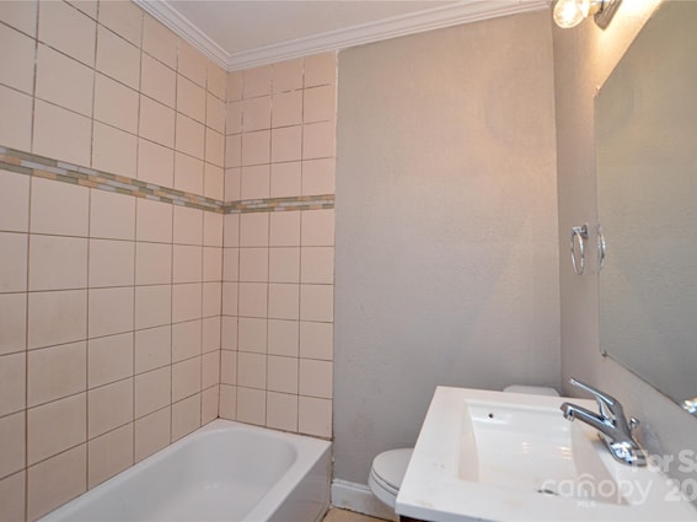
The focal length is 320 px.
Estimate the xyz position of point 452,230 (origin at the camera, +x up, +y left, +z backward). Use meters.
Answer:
(0.16, -0.54, -1.62)

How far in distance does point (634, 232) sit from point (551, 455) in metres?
0.67

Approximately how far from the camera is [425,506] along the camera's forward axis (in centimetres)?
59

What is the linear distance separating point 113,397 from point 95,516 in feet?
1.48

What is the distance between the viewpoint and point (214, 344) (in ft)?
6.73

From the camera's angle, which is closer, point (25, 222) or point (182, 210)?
point (25, 222)

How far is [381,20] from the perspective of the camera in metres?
1.71

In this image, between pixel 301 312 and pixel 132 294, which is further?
pixel 301 312

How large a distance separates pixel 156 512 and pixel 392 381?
131 centimetres

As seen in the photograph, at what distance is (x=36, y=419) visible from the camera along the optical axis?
1.25 meters

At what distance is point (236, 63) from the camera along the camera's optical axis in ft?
6.77

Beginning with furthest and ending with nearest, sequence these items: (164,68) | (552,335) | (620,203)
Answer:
(164,68) → (552,335) → (620,203)

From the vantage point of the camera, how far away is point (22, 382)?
3.99ft

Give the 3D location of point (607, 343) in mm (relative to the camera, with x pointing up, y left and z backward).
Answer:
(-243, -768, -912)

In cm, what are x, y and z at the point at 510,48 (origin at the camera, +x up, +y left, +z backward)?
(105, -80, -154)

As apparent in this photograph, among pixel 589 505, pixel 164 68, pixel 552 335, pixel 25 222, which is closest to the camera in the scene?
pixel 589 505

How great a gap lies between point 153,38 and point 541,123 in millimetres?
1965

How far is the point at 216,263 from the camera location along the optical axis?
2.07 m

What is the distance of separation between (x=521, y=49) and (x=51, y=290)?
2298 mm

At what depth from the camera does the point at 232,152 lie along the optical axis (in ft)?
6.86

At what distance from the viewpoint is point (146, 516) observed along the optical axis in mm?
1578

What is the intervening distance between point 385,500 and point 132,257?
5.13 feet

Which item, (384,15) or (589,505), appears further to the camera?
(384,15)
